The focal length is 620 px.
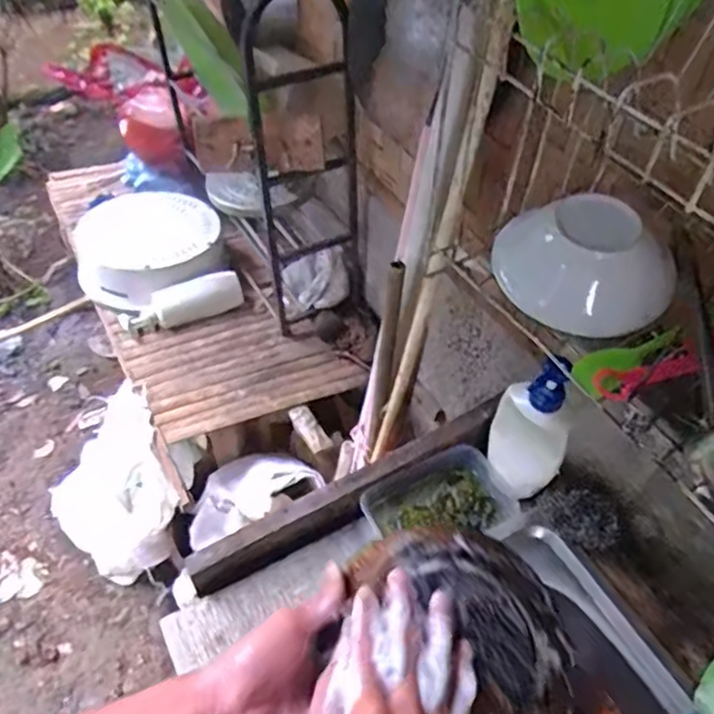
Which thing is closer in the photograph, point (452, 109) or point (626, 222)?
point (626, 222)

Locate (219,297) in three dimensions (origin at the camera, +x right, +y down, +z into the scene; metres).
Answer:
(-0.287, -0.125, 1.298)

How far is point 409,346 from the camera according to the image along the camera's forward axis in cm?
82.9

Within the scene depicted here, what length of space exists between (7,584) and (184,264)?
948 mm

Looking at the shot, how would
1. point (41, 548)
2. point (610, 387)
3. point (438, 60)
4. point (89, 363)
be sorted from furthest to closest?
1. point (89, 363)
2. point (41, 548)
3. point (438, 60)
4. point (610, 387)

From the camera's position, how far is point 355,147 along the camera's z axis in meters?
1.092

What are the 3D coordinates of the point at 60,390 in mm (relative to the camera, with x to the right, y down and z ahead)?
(-933, 104, 1957)

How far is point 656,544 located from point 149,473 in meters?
1.023

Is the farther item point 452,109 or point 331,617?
point 452,109

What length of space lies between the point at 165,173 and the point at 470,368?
3.040 ft

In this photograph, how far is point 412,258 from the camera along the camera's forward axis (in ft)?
2.656

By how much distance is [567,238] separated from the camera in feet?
1.900

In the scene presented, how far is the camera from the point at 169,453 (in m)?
1.077

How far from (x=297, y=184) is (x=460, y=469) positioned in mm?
765

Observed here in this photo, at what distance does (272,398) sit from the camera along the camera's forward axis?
1148 mm

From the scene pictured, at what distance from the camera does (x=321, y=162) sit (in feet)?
3.493

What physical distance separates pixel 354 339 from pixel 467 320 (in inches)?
11.39

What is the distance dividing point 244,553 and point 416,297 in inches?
14.91

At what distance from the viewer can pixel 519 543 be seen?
76.5cm

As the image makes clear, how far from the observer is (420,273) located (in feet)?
2.652

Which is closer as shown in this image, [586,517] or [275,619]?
[275,619]

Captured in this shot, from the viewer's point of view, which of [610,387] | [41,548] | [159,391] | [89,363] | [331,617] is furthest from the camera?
[89,363]

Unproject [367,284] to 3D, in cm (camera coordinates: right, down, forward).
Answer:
(2.1, -15.1, 128.9)
